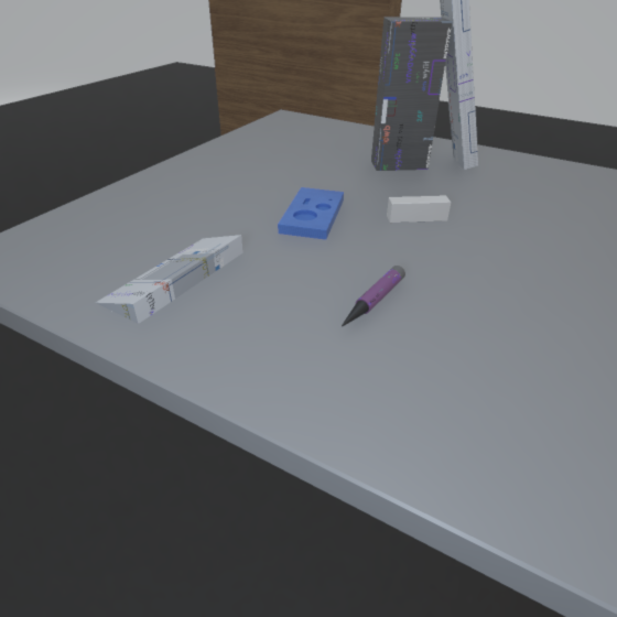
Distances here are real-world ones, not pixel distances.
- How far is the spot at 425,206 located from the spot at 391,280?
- 17 cm
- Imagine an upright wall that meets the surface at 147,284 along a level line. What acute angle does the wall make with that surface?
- 69 deg
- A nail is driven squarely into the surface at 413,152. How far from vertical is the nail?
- 90 deg
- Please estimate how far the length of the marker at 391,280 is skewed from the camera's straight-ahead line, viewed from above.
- 35 deg
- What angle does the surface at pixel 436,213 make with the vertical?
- 0 deg
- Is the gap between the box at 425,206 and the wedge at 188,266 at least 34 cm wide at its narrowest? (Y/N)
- N
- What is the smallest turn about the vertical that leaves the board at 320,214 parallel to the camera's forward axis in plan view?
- 13 deg
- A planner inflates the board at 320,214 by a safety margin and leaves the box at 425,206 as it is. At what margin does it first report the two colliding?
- 6 cm
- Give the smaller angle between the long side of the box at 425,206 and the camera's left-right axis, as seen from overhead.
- 5 deg
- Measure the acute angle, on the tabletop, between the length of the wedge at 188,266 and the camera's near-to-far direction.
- 32 deg
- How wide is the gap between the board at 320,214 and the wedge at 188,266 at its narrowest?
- 6 cm
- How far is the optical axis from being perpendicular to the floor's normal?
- 37 deg
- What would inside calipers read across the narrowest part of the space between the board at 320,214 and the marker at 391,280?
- 10 cm
